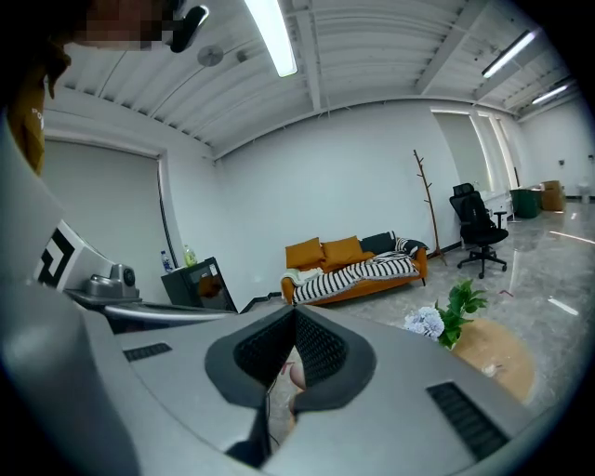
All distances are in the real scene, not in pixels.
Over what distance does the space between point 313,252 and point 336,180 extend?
3.535 ft

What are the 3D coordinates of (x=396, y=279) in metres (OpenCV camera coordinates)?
(1.066, 0.467, 1.297)

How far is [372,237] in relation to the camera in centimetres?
189.4

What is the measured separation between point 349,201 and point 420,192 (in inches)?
45.17

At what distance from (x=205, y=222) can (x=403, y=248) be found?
2664 mm

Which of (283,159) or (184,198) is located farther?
(283,159)

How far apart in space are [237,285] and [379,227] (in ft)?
7.80

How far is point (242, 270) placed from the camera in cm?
232.5

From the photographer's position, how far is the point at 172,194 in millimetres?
1309

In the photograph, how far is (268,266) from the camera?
2294 millimetres

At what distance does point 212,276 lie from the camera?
1.14 m

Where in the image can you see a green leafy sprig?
[463, 302]

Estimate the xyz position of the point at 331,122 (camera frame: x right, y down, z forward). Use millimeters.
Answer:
(524, -1762, 1793)

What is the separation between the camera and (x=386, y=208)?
1821 millimetres

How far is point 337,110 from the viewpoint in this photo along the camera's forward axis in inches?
68.38

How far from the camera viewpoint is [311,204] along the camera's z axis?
203.1 cm

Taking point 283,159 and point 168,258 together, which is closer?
point 168,258

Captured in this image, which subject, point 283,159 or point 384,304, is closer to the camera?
point 384,304
